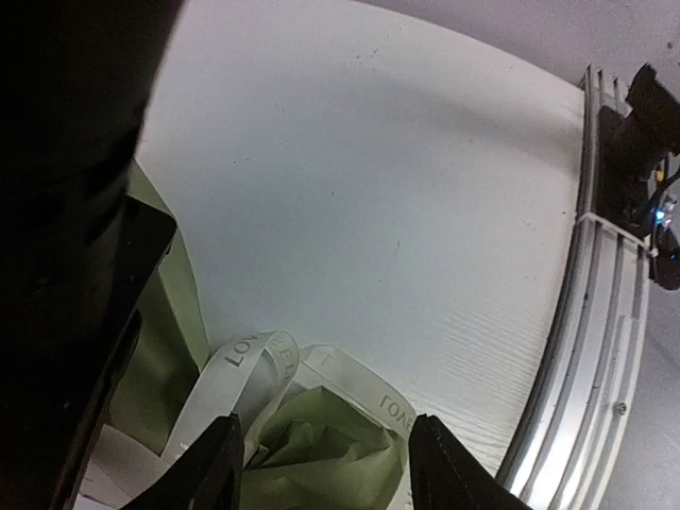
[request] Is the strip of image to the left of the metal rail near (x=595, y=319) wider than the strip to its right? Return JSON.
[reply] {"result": "yes"}
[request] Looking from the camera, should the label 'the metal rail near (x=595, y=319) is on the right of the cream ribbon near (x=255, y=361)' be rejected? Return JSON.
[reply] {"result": "no"}
